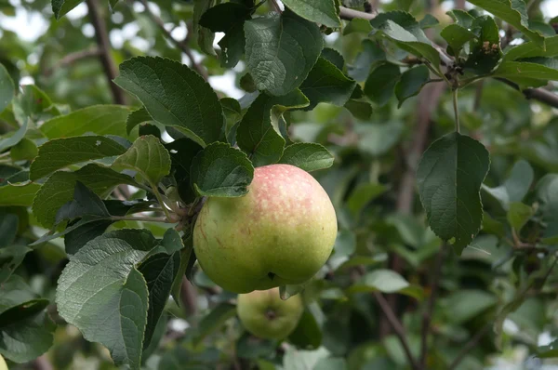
Prompt: Does the apple at (x=266, y=231) measure less than 3 centimetres from side to side?
[1] Yes
[2] No
Response: [2] No

Prompt: How long is the leaf at (x=453, y=187) at its longest point?
[1] 13.7 centimetres
[2] 7.0 centimetres
Response: [2] 7.0 centimetres

